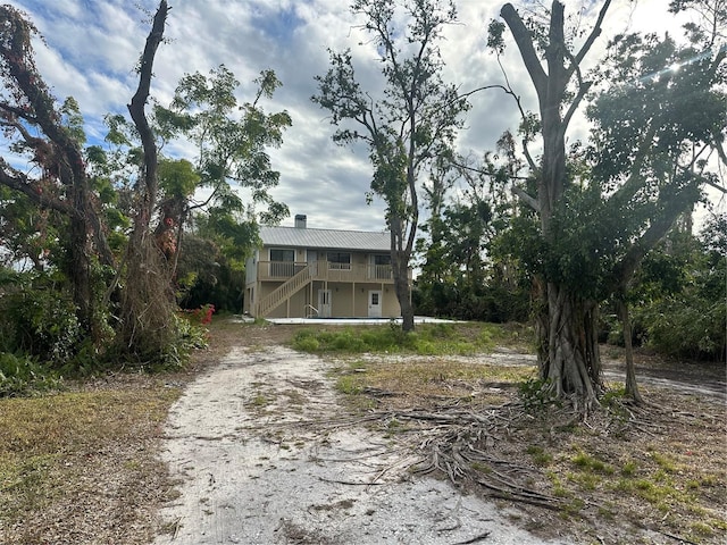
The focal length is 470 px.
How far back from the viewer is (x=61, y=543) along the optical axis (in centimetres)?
276

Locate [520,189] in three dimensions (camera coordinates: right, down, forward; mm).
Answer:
(2767, -1468, 8227)

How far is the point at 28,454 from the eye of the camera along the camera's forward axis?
4.21 metres

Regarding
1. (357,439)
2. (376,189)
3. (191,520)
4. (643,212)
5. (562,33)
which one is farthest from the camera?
(376,189)

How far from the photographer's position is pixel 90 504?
10.8ft

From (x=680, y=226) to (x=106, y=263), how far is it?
1261 centimetres

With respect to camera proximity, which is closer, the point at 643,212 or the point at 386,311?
the point at 643,212

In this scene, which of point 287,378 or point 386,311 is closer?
point 287,378

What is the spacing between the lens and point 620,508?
10.8ft

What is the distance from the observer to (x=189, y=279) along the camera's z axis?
1582cm

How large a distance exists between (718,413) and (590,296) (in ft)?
8.49

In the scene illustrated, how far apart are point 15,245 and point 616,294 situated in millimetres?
13063

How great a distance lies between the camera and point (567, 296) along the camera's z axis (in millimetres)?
6395

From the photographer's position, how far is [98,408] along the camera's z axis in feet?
19.8

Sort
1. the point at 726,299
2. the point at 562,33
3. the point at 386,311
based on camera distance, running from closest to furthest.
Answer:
the point at 562,33 → the point at 726,299 → the point at 386,311

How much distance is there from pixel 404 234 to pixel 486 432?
518 inches

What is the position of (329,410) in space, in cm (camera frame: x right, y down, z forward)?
(-44, 183, 619)

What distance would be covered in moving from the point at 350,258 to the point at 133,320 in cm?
1934

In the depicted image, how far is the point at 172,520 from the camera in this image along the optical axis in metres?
3.10

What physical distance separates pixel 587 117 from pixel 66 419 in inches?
307

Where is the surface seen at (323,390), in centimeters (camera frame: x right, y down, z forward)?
(-66, 192, 763)

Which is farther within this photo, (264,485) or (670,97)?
(670,97)

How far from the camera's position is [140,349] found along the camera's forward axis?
9.38m
